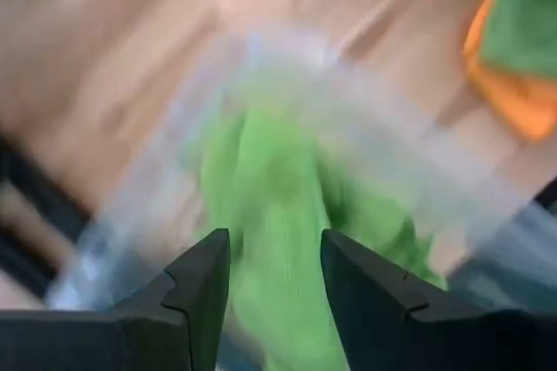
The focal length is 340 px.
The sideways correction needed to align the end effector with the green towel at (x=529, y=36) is 0.199 metres to the right.
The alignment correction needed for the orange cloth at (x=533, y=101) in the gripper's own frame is 0.232 metres to the right and 0.029 metres up.
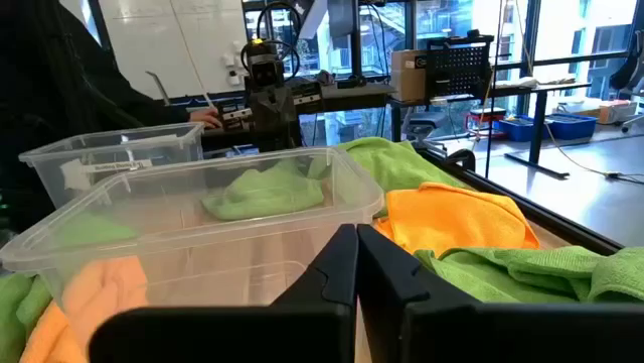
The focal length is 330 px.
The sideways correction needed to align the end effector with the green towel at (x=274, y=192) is 0.076 metres to the left.
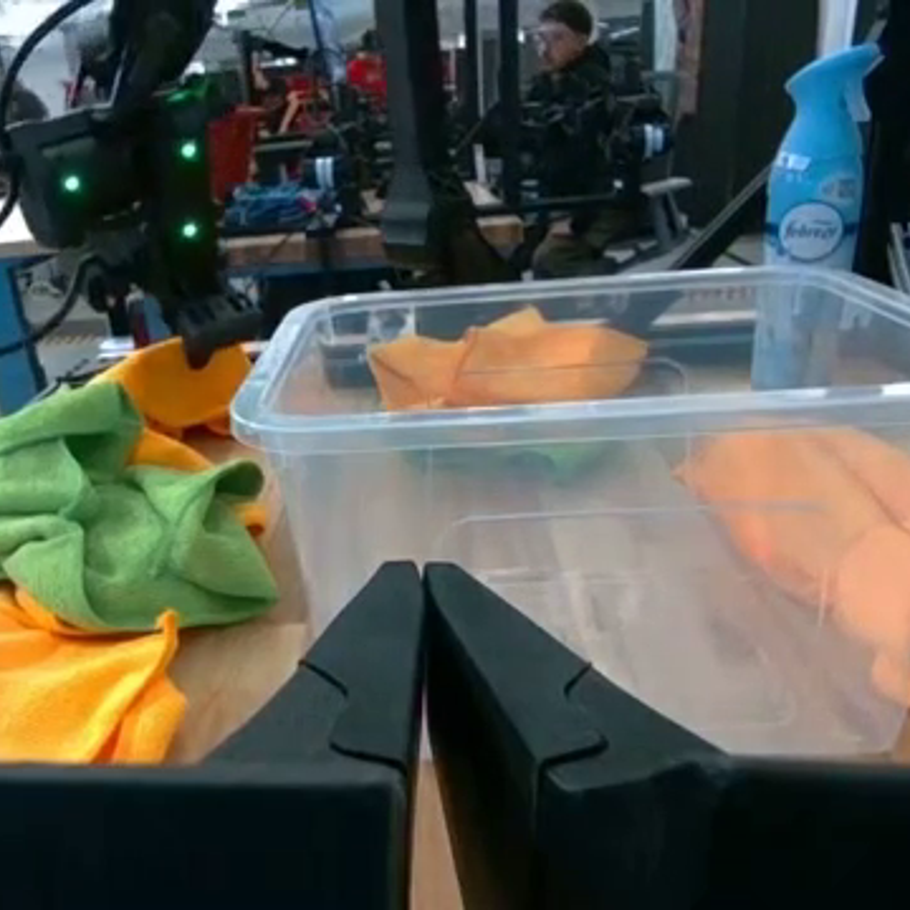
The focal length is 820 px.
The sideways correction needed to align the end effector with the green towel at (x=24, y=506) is 0.187 metres to the left.
